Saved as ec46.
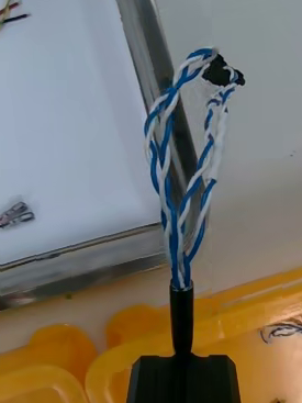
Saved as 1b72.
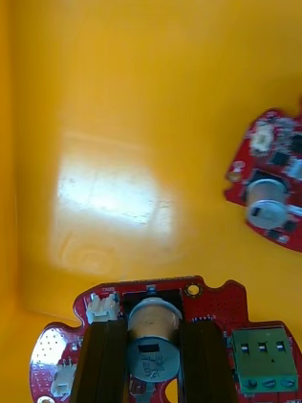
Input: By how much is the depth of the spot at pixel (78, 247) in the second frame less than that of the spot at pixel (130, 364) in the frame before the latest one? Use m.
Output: 0.056m
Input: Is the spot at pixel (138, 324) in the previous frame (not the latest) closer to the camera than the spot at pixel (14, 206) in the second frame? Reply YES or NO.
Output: NO
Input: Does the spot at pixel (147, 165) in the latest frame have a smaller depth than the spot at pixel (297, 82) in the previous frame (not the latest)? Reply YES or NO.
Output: YES
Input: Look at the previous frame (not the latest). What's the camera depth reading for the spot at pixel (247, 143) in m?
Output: 0.309m
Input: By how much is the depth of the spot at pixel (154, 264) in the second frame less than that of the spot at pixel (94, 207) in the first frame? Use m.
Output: 0.103m
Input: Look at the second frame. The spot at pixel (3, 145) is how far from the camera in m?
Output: 0.177m
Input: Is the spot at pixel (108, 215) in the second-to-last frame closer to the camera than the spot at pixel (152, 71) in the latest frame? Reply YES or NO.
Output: NO
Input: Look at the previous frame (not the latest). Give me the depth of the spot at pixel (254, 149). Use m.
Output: 0.310m
